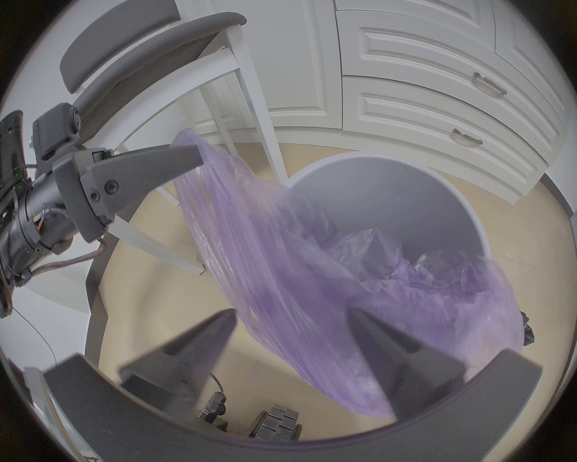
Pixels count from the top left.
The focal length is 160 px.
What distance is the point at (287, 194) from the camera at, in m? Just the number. 0.157
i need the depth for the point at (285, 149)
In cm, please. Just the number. 60.0
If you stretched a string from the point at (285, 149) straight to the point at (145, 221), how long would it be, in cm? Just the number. 77.5
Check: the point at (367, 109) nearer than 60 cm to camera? yes
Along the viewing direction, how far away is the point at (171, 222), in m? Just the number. 0.553
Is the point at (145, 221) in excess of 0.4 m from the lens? yes
